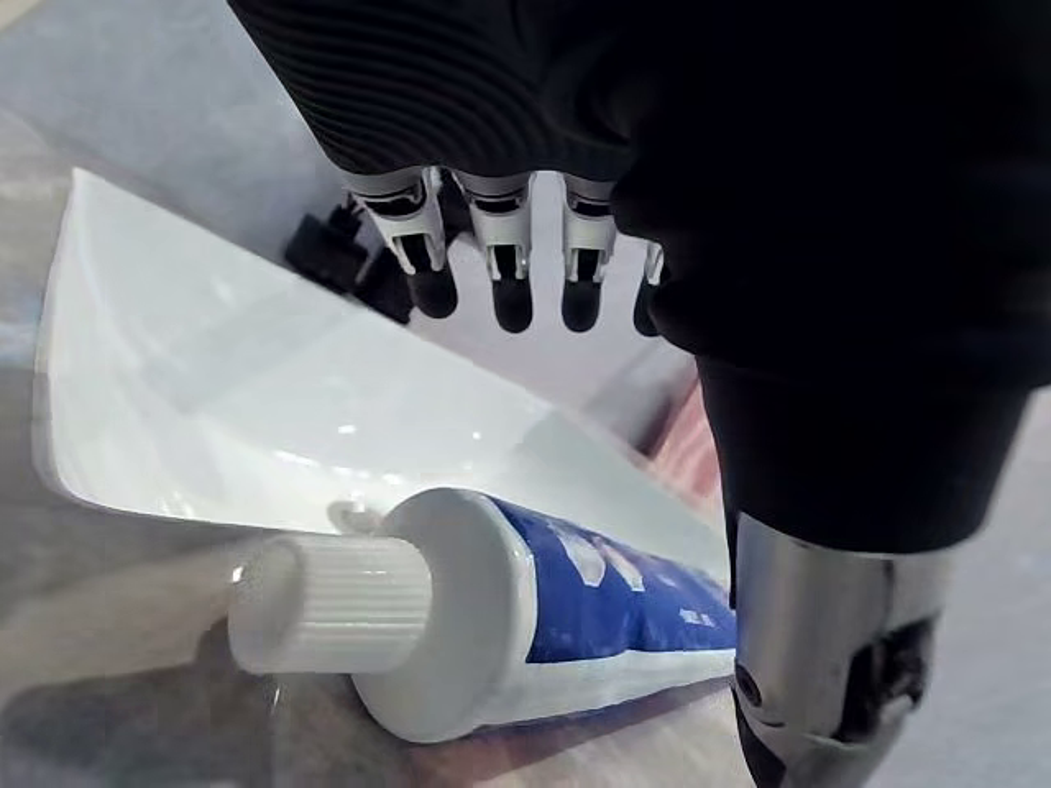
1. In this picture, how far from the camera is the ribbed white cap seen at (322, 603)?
~2.4 in
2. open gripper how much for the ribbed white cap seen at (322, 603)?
~0.6 in
